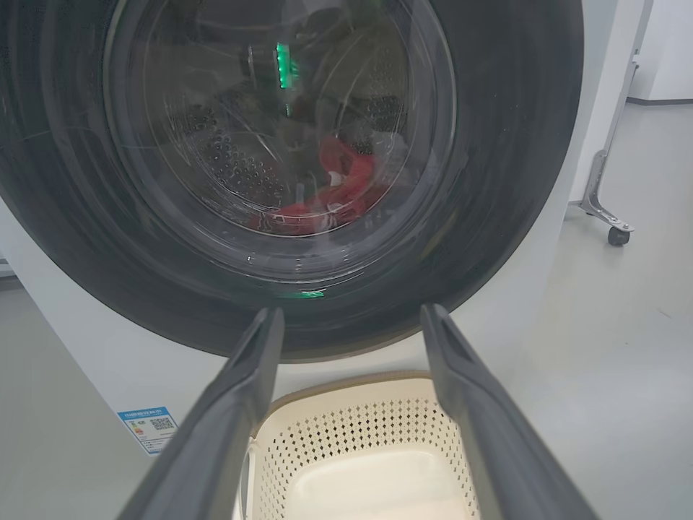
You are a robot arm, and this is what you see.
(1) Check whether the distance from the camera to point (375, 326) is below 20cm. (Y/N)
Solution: N
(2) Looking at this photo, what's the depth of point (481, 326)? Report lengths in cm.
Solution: Around 43.8cm.
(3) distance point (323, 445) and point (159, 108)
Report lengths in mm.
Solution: Approximately 437mm.
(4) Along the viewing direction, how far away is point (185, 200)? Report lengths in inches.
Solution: That's 13.4in.
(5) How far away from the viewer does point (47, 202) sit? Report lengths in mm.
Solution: 251mm from the camera.
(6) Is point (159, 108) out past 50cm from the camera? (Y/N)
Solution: N
